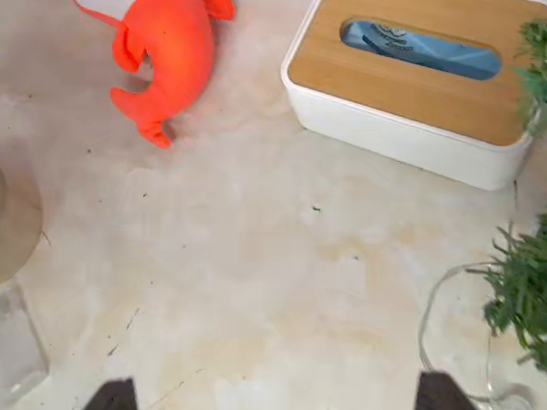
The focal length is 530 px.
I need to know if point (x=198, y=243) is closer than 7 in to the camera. no
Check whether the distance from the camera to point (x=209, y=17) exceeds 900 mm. no
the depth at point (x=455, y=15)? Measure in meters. 0.380 m
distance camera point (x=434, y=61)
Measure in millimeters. 374 mm
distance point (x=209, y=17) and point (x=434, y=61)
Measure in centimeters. 20.4 cm
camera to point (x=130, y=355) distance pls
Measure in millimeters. 411 mm
